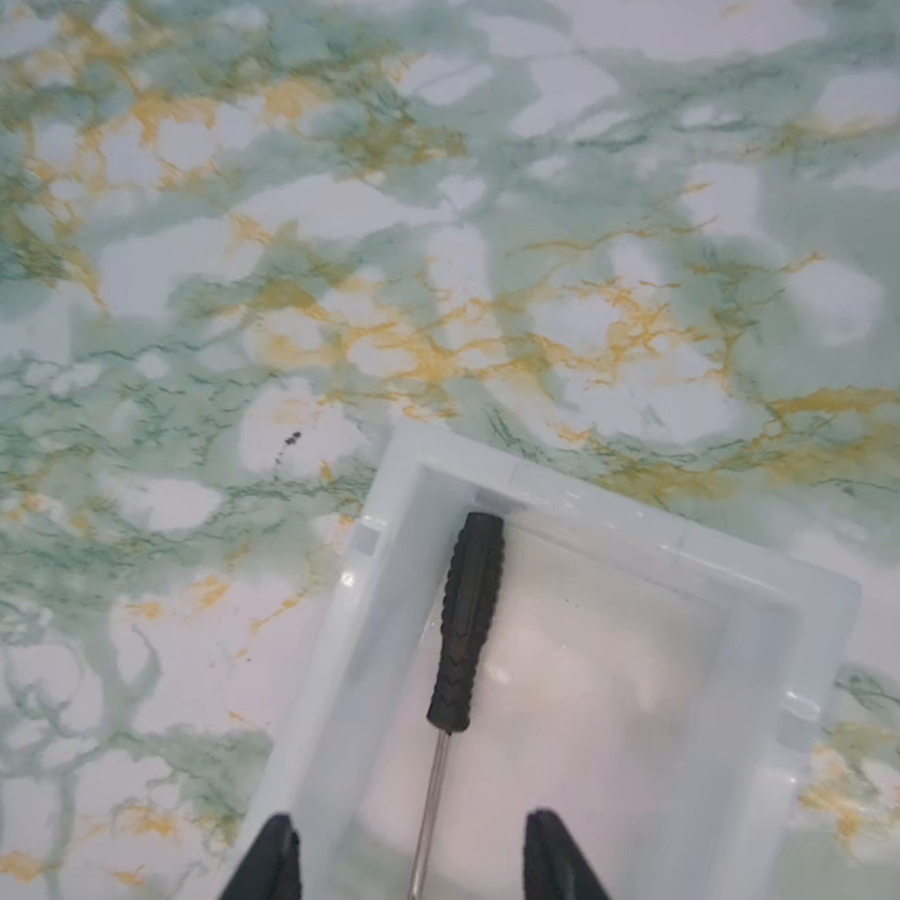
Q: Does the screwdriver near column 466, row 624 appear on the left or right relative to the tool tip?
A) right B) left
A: A
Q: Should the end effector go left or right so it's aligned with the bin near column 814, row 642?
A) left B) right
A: B
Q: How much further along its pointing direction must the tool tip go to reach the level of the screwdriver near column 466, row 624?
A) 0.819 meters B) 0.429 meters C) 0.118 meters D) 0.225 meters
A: C
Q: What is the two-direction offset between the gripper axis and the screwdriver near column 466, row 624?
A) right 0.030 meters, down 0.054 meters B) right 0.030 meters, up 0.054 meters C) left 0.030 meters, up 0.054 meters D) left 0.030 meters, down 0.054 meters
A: A
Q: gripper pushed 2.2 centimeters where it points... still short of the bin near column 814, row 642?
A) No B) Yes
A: B
